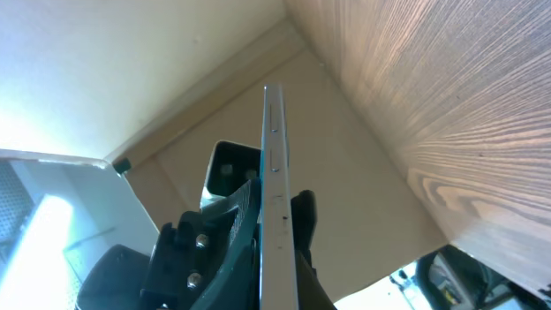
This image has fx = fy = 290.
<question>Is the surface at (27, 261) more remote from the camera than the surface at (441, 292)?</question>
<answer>Yes</answer>
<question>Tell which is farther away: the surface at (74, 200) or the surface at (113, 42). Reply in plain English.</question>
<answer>From the camera's viewpoint, the farther of the surface at (74, 200) and the surface at (113, 42) is the surface at (74, 200).</answer>
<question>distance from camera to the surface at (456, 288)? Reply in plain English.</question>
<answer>The estimated depth of the surface at (456, 288) from the camera is 1.34 m.</answer>
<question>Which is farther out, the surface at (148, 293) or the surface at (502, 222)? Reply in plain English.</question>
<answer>Comparing the surface at (148, 293) with the surface at (502, 222), the object at greater depth is the surface at (502, 222).</answer>
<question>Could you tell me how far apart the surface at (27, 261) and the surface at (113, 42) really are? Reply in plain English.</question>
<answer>The actual distance between the surface at (27, 261) and the surface at (113, 42) is close to 1.65 m.</answer>
